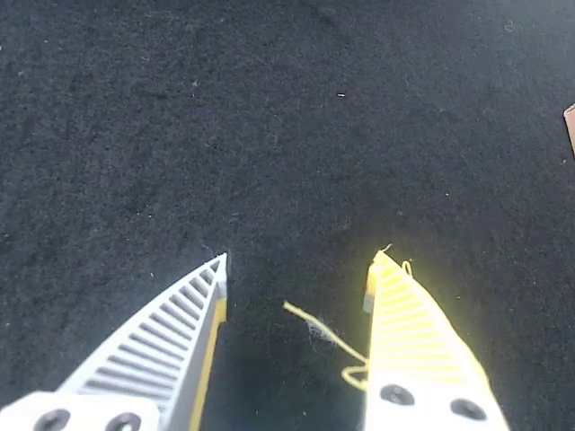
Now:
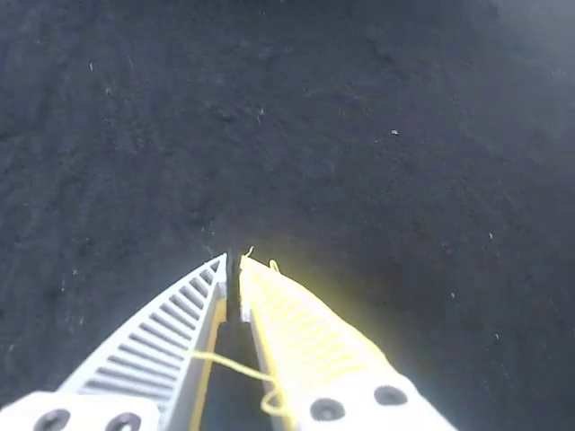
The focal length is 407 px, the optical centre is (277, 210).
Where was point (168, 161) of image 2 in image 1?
[92, 146]
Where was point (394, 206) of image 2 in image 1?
[345, 177]
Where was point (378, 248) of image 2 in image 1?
[330, 222]
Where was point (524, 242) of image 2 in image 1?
[483, 204]
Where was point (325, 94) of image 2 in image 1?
[265, 65]
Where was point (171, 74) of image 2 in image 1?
[91, 53]
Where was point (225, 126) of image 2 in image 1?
[155, 105]
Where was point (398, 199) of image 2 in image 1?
[349, 170]
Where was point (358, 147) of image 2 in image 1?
[303, 118]
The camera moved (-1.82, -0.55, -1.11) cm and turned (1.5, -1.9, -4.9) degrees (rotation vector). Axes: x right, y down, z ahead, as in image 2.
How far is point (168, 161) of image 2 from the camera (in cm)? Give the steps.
Same point in image 1: (92, 146)
Lens distortion: small
Corrected for the turn = (92, 146) rotated by (-1.5, 1.9, 4.9) degrees = (114, 143)
Shift in x = 114 − 168 = -54 px
Pixels from centre = 114 − 277 = -163 px
Depth = (focal length × move right − pixels from centre × move ahead) / shift = (407 × (-1.82) − (-163) × (-1.11)) / (-54) = (-740.74 − 180.93) / (-54) = -921.67 / (-54) = 17.1 cm
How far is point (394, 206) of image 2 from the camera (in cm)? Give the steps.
Same point in image 1: (345, 177)
Lens distortion: small
Corrected for the turn = (345, 177) rotated by (-1.5, 1.9, 4.9) degrees = (361, 194)
Shift in x = 361 − 394 = -33 px
Pixels from centre = 361 − 277 = 84 px
Depth = (focal length × move right − pixels from centre × move ahead) / shift = (407 × (-1.82) − 84 × (-1.11)) / (-33) = (-740.74 − (-93.24)) / (-33) = -647.5 / (-33) = 19.6 cm
